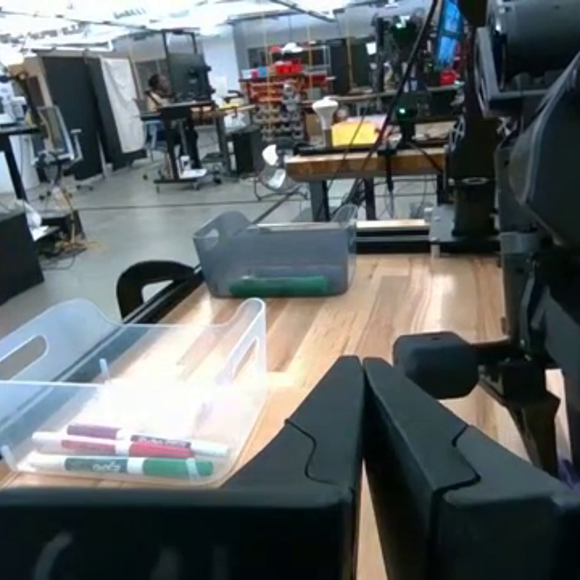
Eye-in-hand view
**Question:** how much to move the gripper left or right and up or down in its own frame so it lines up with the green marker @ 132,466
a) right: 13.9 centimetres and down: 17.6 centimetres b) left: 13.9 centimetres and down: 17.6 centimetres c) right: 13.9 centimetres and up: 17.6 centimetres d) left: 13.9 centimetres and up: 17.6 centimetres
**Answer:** b) left: 13.9 centimetres and down: 17.6 centimetres

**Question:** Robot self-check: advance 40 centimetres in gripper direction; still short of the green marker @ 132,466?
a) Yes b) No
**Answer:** b) No

